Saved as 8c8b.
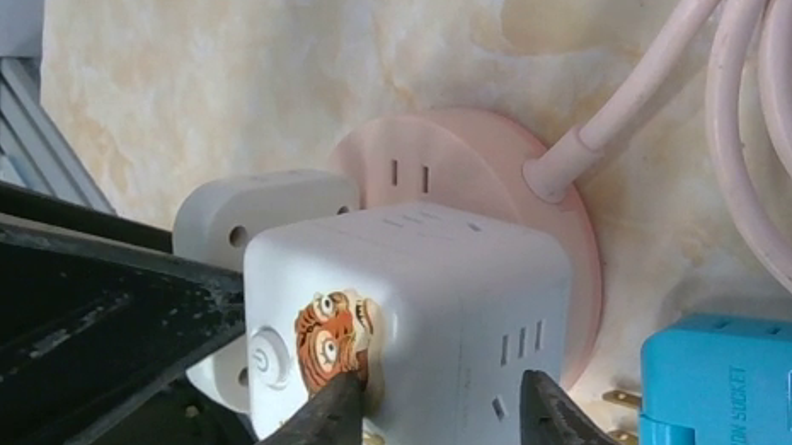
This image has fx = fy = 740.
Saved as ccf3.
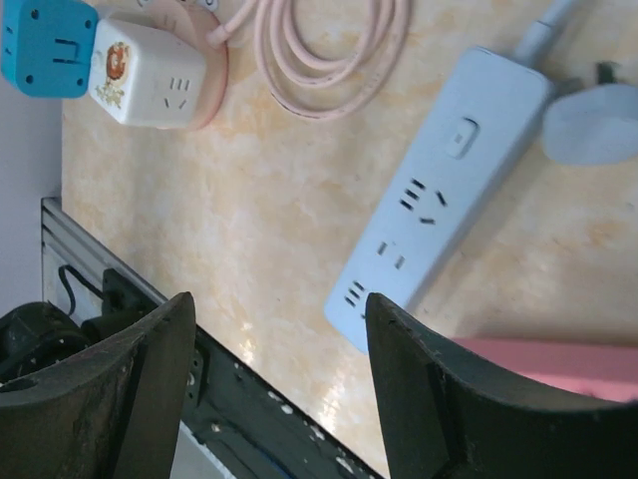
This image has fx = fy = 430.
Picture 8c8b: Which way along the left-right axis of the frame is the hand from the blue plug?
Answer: left
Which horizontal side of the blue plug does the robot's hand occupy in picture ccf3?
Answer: right
